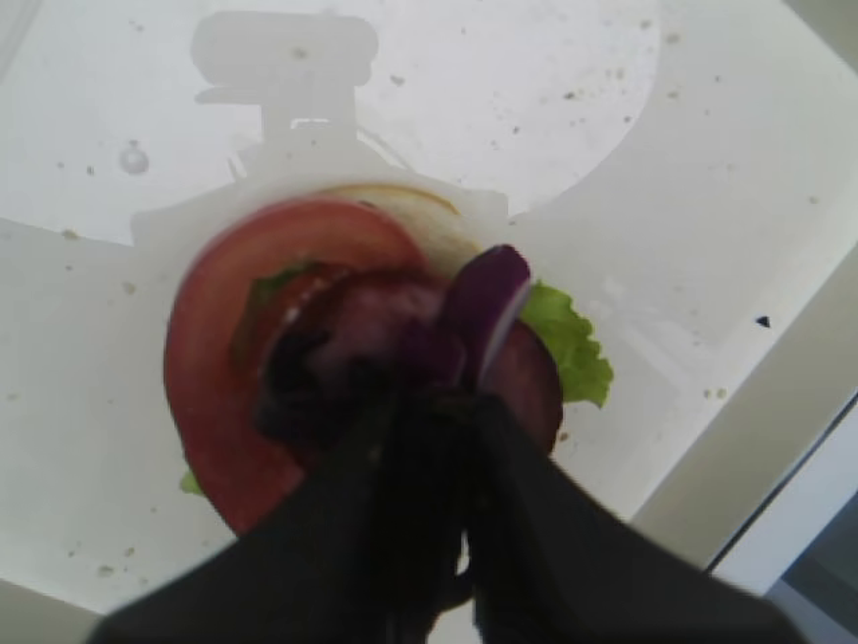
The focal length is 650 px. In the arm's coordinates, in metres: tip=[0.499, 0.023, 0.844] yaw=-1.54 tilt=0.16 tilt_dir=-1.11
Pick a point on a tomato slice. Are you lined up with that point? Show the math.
Tomato slice: at (215, 348)
Spot straight below the gripper: (435, 442)
Gap right in the picture ≈ -0.043 m
Gap up in the picture ≈ 0.011 m
Picture right, in the arm's axes = (cos(yaw), sin(yaw)) = (cos(-1.54), sin(-1.54)) = (0.031, -1.000)
Picture up, in the arm's axes = (-sin(yaw), cos(yaw)) = (1.000, 0.031)
Move = gap right × picture right + gap up × picture up = -0.043 × (0.031, -1.000) + 0.011 × (1.000, 0.031) = (0.010, 0.043) m
New position = tip + move = (0.499, 0.023) + (0.010, 0.043) = (0.509, 0.066) m
Distance to move = √(0.010² + 0.043²) = 0.044 m
Lined up (within 0.02 m)? 0.044 ≥ 0.02, so no
